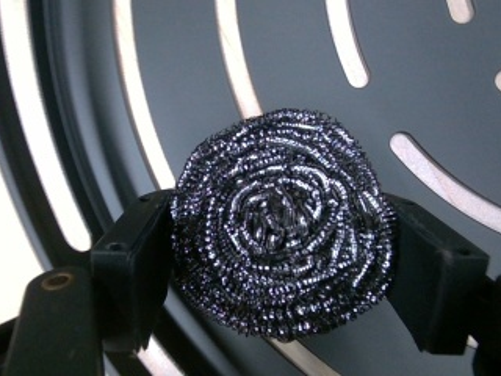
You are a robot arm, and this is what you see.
the round steel-wool scourer, width
[millimeters] Answer in JSON. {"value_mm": 49}
